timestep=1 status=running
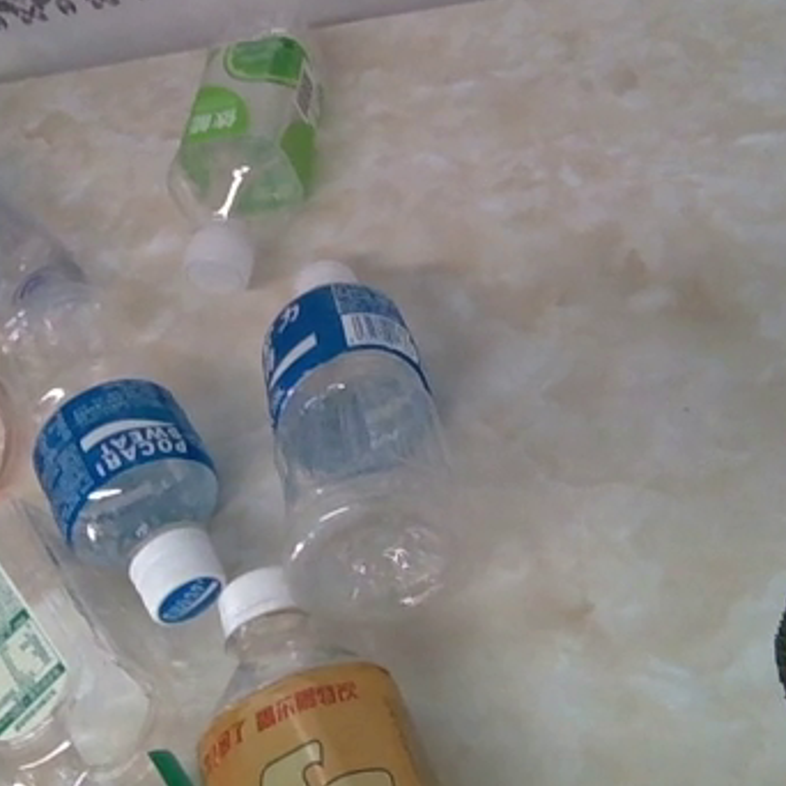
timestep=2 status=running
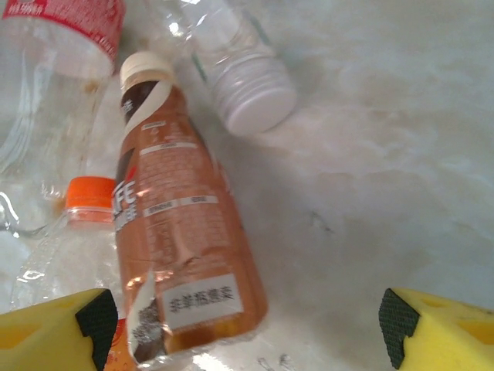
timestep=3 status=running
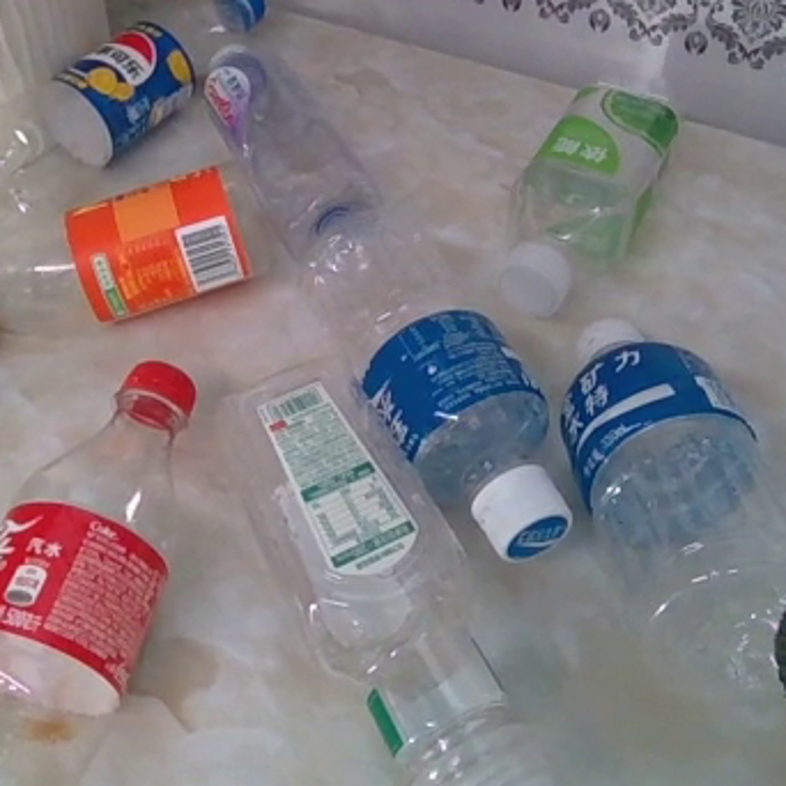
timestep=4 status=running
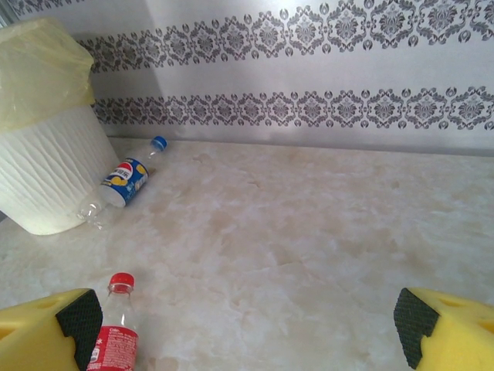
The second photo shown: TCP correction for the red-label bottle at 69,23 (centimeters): left 10, then up 8
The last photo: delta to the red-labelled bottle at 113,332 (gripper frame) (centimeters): left 14, then down 21, then forward 15
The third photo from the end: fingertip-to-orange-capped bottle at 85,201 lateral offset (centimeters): left 8
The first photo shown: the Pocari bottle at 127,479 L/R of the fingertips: left
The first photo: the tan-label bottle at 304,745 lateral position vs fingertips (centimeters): left 1
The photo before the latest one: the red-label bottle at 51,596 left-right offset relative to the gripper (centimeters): left 9
